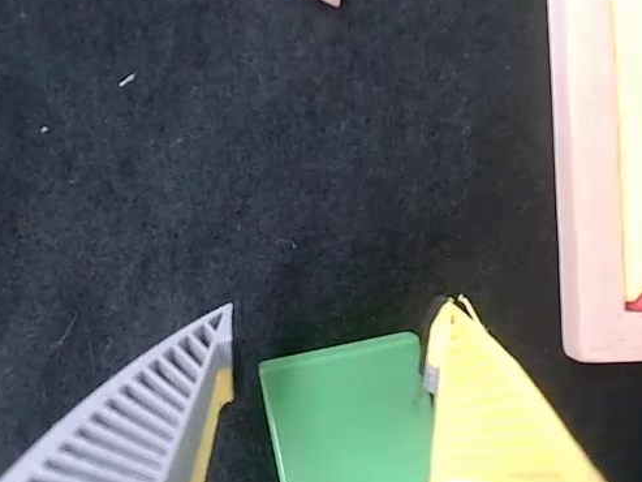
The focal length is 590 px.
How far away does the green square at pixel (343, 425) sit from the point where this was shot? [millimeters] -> 126 millimeters
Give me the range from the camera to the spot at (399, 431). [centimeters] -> 12.6 centimeters
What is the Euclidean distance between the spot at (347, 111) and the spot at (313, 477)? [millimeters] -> 79 millimeters
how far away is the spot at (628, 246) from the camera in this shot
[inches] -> 5.3 inches
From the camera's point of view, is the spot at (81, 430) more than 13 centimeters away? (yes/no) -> no
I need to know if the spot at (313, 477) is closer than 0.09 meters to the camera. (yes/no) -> no
